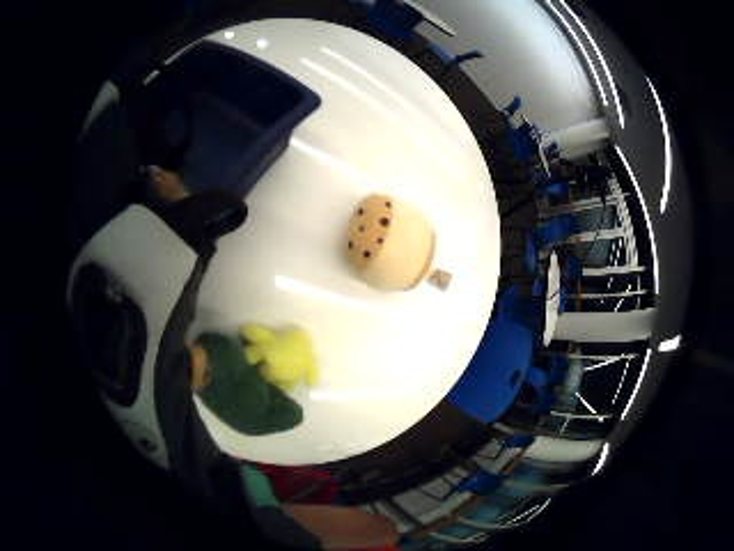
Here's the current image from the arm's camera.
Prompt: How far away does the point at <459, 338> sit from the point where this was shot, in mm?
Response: 378 millimeters

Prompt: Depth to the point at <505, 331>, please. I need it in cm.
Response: 63.7 centimeters

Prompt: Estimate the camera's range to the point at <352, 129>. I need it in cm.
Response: 23.8 centimeters

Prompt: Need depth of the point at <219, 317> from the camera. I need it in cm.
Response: 16.9 centimeters

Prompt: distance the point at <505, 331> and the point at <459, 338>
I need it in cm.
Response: 49.1 centimeters

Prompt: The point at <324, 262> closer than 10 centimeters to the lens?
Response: No

